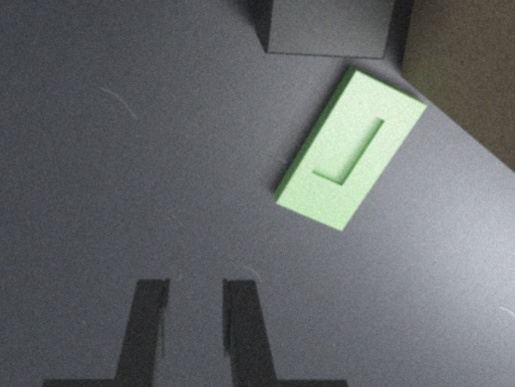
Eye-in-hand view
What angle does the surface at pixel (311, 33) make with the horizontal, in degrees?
0
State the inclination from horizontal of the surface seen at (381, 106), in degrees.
0
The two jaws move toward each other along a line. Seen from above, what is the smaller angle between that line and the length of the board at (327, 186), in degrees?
65
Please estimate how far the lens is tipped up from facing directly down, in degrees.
28
